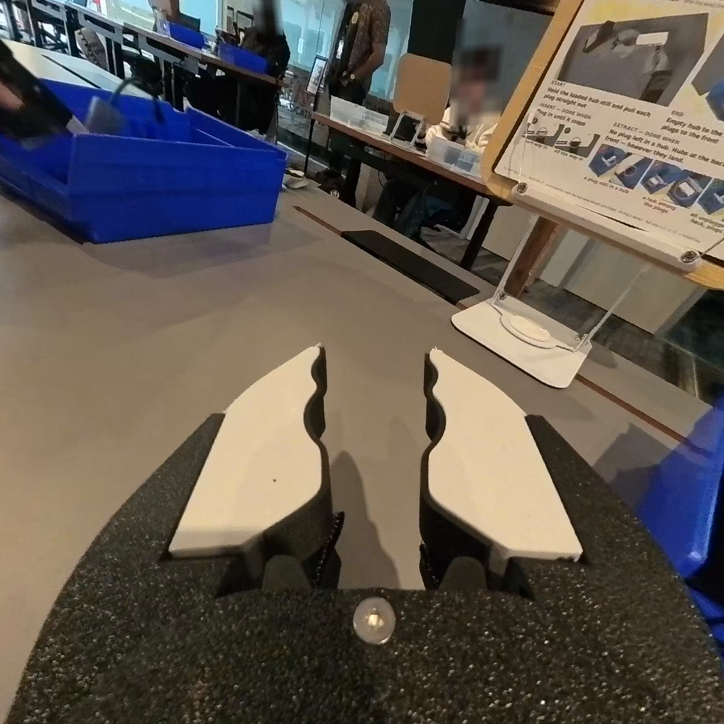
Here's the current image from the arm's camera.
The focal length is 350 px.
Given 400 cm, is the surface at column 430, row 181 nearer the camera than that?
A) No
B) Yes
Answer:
B)
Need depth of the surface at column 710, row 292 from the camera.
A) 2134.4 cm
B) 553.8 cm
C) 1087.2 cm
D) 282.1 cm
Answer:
D)
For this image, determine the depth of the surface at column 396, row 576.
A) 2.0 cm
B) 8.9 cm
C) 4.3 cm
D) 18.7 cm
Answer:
D)
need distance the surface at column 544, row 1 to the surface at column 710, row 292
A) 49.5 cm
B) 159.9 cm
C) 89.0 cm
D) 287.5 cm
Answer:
D)
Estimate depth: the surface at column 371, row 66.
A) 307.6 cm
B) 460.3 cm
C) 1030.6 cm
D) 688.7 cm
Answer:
A)
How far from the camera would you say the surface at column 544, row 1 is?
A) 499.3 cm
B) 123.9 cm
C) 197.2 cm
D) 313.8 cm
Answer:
D)
